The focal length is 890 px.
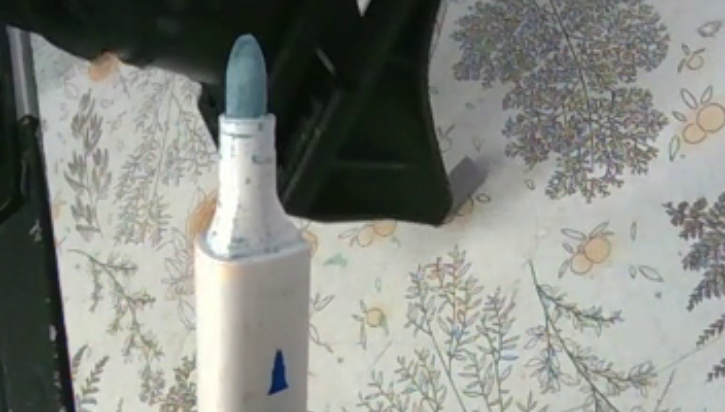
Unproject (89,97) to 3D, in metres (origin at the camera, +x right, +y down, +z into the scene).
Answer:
(-0.171, -0.067, 0.553)

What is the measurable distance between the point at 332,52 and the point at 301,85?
0.014 m

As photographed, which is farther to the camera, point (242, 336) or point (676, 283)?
point (676, 283)

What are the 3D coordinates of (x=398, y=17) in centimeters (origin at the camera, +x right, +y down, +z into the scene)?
(1.0, -5.7, 28.5)

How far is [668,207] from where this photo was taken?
0.332 metres

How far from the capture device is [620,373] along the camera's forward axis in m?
0.315

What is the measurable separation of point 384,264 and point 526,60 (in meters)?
0.103

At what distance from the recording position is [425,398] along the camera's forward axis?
1.144ft

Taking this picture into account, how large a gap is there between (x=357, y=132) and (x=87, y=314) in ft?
0.768

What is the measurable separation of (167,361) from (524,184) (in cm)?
19.1

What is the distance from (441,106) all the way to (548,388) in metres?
0.139

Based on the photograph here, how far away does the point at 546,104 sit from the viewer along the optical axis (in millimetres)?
376

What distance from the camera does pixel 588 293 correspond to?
1.092 ft

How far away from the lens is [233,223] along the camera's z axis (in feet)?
0.290

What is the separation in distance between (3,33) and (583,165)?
456 millimetres

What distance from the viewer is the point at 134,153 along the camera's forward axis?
1.665 ft

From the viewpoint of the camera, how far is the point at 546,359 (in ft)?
1.085

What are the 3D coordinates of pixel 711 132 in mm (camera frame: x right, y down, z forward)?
(122, -24, 336)

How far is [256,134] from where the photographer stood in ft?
0.289
